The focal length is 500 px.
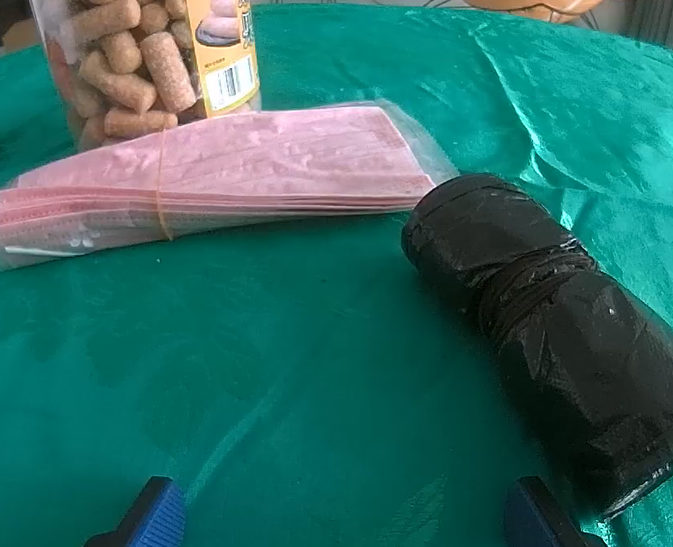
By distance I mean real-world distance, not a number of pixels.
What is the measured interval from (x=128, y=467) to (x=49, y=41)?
192 millimetres

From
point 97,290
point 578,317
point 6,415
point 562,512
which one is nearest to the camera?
point 562,512

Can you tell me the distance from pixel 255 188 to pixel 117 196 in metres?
0.052

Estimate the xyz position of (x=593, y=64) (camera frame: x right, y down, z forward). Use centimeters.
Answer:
(21.2, -18.4, 35.8)

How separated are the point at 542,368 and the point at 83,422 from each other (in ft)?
0.415

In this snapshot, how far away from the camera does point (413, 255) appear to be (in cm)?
15.7

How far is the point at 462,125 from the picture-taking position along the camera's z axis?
0.827 feet

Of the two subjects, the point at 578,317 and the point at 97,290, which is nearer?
the point at 578,317

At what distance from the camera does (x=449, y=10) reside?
0.445m

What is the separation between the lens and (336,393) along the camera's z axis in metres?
0.135

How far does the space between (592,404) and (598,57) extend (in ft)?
1.311

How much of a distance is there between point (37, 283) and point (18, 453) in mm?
77

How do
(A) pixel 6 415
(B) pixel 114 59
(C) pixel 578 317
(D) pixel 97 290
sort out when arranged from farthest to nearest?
1. (B) pixel 114 59
2. (D) pixel 97 290
3. (A) pixel 6 415
4. (C) pixel 578 317

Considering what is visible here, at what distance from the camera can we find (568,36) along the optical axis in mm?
415

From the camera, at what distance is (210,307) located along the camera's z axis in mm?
160

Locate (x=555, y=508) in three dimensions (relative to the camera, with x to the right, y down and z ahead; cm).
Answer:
(4.5, 4.6, 8.7)

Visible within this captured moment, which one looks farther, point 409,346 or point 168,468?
point 409,346

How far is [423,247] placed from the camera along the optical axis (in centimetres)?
15.1

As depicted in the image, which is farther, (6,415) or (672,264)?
(672,264)

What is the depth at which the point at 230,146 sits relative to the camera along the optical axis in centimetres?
20.1

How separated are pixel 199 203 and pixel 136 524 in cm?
11.9

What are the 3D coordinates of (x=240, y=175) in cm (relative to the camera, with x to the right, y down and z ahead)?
(-3.6, -3.8, 18.8)

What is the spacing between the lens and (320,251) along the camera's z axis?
179mm
